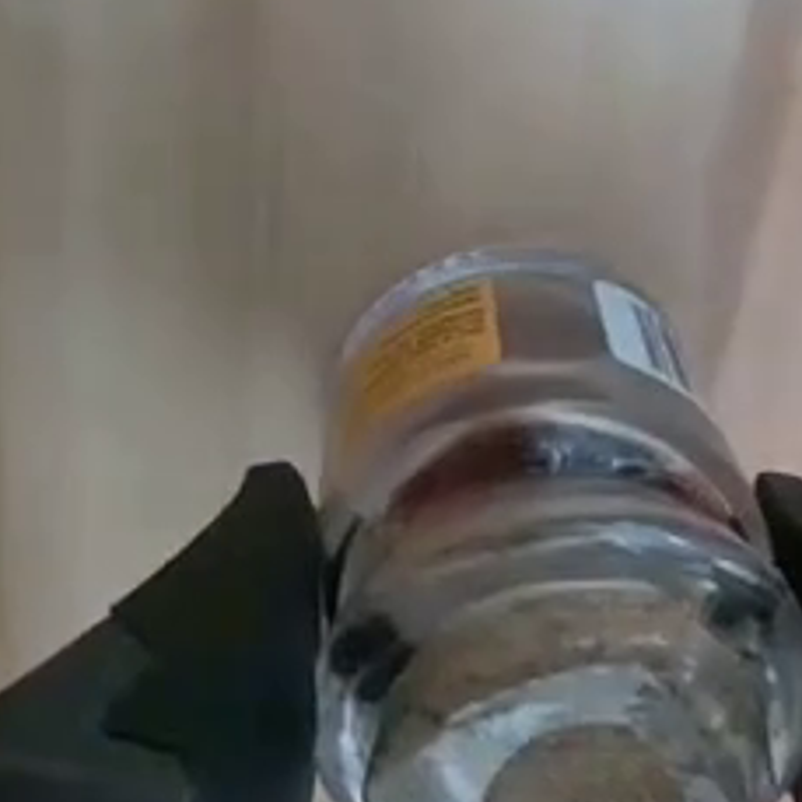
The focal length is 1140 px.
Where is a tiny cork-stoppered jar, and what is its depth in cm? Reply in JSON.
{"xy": [569, 653], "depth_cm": 7.4}
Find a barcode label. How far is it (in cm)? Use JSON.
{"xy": [639, 337], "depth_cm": 10.7}
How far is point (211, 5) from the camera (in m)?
0.11
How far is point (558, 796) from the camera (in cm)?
7.7
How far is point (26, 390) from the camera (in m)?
0.13
